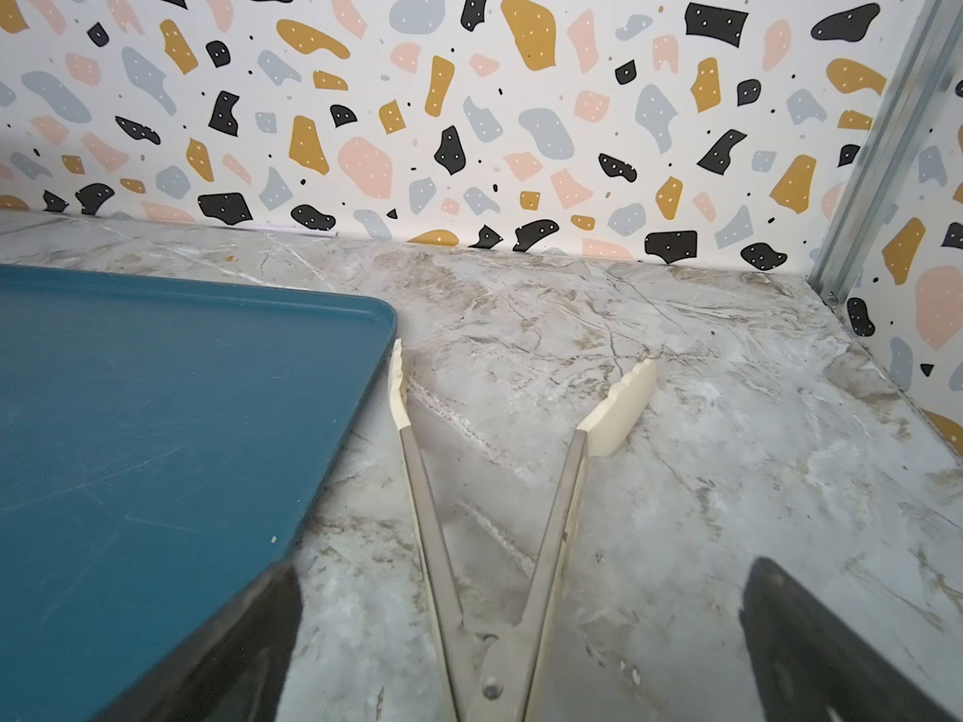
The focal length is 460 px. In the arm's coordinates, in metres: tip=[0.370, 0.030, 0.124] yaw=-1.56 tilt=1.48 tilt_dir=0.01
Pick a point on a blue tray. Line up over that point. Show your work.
Blue tray: pixel (117, 421)
Spot straight below the gripper: (503, 714)
Offset right in the image ≈ -0.220 m
Offset up in the image ≈ 0.139 m
Image right, in the arm's axes = (cos(yaw), sin(yaw)) = (cos(-1.56), sin(-1.56)) = (0.011, -1.000)
Image up, in the arm's axes = (-sin(yaw), cos(yaw)) = (1.000, 0.011)
Move = offset right × image right + offset up × image up = -0.220 × (0.011, -1.000) + 0.139 × (1.000, 0.011) = (0.137, 0.222) m
New position = tip + move = (0.370, 0.030) + (0.137, 0.222) = (0.507, 0.252) m
Length of the move = √(0.137² + 0.222²) = 0.261 m
Lined up before the move (within 0.02 m)? 0.261 ≥ 0.02, so no
